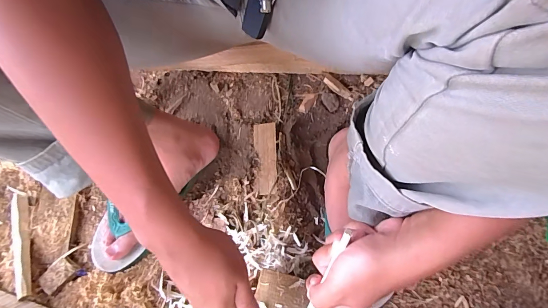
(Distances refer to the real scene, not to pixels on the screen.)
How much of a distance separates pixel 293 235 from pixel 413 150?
0.319 metres

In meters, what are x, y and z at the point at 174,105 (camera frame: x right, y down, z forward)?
(-0.186, -0.091, 0.624)

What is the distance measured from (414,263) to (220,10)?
319 millimetres

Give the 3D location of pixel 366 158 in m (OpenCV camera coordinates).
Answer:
(0.080, 0.004, 0.294)

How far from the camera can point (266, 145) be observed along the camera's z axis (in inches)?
21.83

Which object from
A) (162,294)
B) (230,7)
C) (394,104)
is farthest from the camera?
(162,294)

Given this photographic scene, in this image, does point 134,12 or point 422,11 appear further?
point 134,12

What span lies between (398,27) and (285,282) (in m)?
0.349

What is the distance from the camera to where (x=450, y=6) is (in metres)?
0.130

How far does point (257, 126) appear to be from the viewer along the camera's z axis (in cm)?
56.9

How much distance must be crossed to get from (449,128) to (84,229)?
559 millimetres

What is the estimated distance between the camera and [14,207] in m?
0.553

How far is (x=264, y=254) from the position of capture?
48.3cm

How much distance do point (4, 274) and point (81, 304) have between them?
139 millimetres

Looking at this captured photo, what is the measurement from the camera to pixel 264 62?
22.46 inches

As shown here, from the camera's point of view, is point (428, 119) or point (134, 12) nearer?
point (428, 119)

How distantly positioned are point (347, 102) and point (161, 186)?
40.1 centimetres

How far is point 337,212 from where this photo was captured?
445mm

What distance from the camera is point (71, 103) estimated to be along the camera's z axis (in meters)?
0.241

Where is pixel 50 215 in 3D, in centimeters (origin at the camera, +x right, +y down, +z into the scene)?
(-36.2, 9.9, 53.3)

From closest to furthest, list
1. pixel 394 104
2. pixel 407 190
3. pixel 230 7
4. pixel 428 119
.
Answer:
pixel 428 119 → pixel 394 104 → pixel 407 190 → pixel 230 7

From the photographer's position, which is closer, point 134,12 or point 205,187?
point 134,12

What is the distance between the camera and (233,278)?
329 millimetres
